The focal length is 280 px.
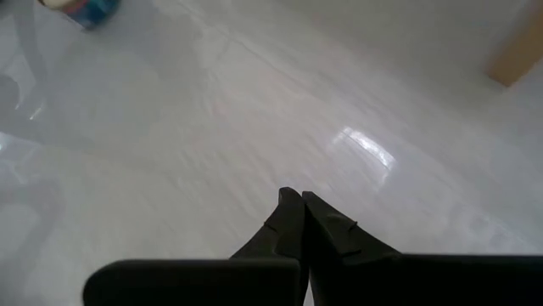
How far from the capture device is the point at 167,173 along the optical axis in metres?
0.267

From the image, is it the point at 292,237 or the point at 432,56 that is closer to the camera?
the point at 292,237

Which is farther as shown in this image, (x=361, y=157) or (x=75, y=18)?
(x=75, y=18)

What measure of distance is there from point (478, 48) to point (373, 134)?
0.107m

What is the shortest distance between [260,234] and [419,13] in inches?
10.00

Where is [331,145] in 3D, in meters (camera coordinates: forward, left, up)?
(0.228, -0.047, 0.006)

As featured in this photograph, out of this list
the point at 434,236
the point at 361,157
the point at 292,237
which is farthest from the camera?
the point at 361,157

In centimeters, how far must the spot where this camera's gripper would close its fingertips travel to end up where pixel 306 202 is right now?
1.8

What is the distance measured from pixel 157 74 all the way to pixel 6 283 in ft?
0.908

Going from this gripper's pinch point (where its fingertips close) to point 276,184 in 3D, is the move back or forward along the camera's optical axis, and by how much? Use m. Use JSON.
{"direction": "forward", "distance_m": 0.124}

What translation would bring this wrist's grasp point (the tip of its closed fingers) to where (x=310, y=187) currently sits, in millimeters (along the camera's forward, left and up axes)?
(115, -18, -10)

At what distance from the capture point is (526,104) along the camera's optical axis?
19.5 cm

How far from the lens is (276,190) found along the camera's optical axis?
0.232 m

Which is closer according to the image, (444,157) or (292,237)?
(292,237)

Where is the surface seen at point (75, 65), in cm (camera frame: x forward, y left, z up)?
(34.9, 26.0, 11.4)

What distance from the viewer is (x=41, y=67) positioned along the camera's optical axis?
36.8cm

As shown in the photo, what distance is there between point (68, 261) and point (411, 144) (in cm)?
34.5

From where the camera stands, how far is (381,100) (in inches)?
8.88

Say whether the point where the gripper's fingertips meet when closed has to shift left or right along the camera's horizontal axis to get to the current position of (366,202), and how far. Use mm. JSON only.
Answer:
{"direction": "right", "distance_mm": 60}

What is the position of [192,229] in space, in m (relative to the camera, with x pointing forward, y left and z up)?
(0.245, 0.075, -0.068)

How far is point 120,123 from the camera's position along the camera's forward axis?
301mm

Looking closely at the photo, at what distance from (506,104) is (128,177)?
33.8 centimetres

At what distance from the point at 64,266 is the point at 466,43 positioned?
426 millimetres

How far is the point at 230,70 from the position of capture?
27.7 centimetres

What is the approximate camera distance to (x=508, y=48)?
19.1 centimetres

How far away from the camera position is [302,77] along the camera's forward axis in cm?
25.2

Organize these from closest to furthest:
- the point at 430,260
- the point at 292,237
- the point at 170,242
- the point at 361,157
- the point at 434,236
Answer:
the point at 430,260 → the point at 292,237 → the point at 434,236 → the point at 361,157 → the point at 170,242
